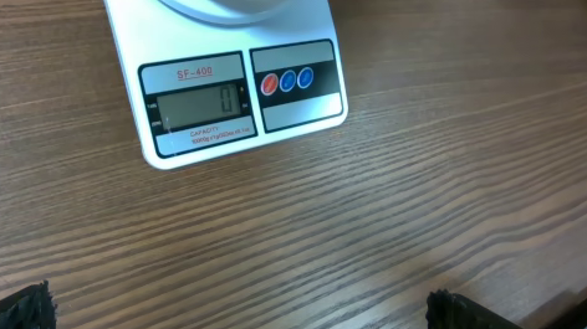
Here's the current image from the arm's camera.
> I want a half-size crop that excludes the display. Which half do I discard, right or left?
left
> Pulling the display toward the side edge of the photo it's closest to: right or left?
left
